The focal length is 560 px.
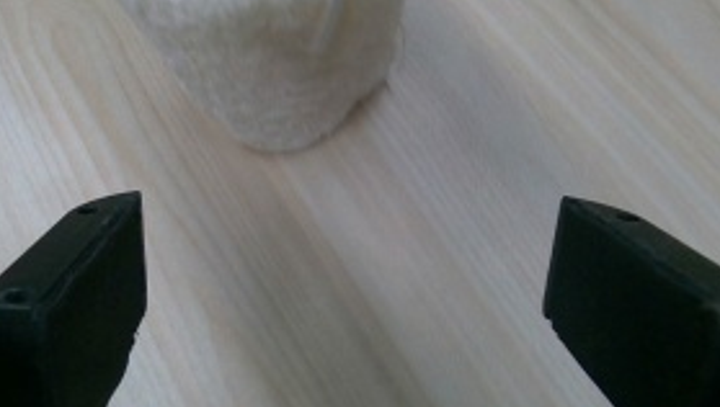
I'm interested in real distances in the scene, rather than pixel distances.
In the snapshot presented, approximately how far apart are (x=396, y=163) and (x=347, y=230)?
25 mm

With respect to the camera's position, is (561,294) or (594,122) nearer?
(561,294)

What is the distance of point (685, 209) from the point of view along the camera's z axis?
17.6 centimetres

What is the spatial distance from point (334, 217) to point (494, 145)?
53 millimetres

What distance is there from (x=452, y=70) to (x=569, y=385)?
97 millimetres

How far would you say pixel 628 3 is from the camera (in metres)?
0.19

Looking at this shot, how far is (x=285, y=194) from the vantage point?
0.17m

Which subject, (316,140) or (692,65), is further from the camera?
(692,65)

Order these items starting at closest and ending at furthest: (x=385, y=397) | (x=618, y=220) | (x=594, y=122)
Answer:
1. (x=618, y=220)
2. (x=385, y=397)
3. (x=594, y=122)

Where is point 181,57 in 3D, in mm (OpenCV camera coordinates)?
(-36, -29, 108)

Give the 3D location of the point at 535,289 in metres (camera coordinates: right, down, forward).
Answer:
(0.049, 0.024, 0.167)

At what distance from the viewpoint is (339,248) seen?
0.538 ft

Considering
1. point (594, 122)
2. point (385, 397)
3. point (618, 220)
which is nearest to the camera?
point (618, 220)

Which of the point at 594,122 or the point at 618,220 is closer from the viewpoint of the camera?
the point at 618,220

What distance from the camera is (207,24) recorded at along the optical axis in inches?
3.69

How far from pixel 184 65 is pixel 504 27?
0.366ft

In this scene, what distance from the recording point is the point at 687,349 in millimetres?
74

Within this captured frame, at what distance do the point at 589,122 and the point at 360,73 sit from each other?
7.9 cm

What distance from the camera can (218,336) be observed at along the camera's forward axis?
15.6cm

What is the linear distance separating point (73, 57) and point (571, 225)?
152 mm

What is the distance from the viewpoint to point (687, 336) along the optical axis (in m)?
0.07

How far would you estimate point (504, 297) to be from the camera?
6.53 inches

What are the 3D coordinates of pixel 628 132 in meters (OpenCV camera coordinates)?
(0.080, -0.022, 0.179)
